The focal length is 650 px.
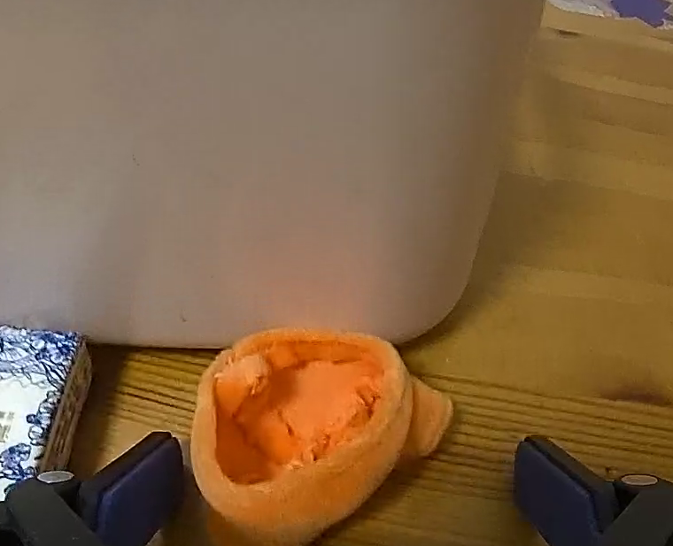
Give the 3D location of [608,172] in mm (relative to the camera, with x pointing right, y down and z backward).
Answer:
(108, -41, -246)

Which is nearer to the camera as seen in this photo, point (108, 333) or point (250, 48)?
point (250, 48)

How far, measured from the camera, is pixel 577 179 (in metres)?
0.24

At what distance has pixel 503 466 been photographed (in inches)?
6.30

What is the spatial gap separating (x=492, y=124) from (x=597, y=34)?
0.26 meters

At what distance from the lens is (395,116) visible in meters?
0.12

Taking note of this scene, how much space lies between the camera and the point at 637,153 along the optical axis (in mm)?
256

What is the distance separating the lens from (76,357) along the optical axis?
0.16 meters

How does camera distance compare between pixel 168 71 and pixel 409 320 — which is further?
pixel 409 320

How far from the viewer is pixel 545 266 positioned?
8.22 inches

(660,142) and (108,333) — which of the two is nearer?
(108,333)

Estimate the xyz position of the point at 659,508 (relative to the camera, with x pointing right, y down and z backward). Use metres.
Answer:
(0.046, 0.033, -0.082)

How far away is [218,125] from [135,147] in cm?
1.7

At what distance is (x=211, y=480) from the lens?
0.416 feet

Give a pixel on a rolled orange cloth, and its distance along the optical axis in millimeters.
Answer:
(309,434), 145 millimeters

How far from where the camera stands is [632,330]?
0.19m

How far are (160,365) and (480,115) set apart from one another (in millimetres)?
111

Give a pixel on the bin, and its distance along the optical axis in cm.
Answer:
[141, 116], 11.2 cm

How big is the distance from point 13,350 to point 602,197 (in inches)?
8.08
